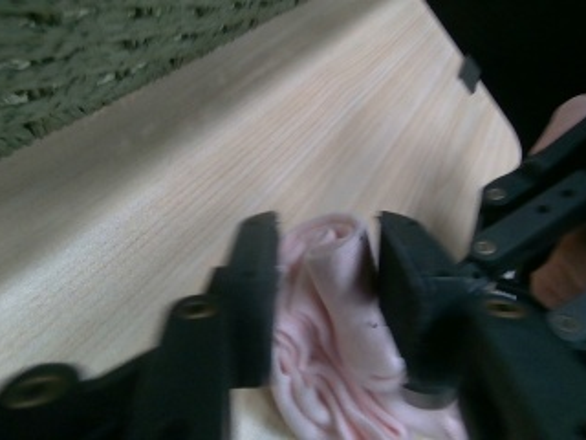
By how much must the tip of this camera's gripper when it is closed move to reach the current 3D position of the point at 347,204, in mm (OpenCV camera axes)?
(16, -15, 68)

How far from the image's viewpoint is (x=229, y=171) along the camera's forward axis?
0.15 metres

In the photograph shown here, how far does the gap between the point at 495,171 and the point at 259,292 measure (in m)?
0.29

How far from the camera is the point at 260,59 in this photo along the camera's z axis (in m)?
0.18

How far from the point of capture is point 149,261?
0.12 metres

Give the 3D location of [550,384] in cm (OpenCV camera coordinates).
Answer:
(3.4, 2.2, 5.3)

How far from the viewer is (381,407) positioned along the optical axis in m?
0.11

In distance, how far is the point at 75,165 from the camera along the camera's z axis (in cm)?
11.3

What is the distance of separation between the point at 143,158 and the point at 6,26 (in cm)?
6.1

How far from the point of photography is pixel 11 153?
10.3cm

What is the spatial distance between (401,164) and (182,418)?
0.20 metres

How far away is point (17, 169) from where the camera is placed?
4.05 inches

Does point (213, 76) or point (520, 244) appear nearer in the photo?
point (520, 244)

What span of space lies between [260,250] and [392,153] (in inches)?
6.12

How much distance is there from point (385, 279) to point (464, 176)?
0.20 meters

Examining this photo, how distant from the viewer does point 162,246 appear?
0.396ft

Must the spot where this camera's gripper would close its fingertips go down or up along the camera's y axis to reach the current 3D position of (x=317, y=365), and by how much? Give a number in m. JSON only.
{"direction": "down", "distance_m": 0.032}

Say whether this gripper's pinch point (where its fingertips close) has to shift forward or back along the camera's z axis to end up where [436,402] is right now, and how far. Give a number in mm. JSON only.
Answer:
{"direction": "back", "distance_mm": 26}

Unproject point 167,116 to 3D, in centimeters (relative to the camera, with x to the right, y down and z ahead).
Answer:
(-4.3, -3.6, 13.7)

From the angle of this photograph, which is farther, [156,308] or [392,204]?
[392,204]

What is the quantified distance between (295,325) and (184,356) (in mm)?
57

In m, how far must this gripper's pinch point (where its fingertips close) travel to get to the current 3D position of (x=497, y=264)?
0.06

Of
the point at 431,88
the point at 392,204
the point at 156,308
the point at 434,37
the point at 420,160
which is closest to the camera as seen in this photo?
the point at 156,308

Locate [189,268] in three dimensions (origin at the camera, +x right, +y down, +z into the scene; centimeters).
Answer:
(-3.2, 1.5, 12.4)

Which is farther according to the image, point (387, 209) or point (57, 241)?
point (387, 209)

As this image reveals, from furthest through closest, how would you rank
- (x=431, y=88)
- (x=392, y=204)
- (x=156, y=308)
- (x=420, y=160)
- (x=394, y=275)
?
(x=431, y=88) > (x=420, y=160) > (x=392, y=204) > (x=156, y=308) > (x=394, y=275)

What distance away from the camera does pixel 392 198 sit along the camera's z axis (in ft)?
0.68
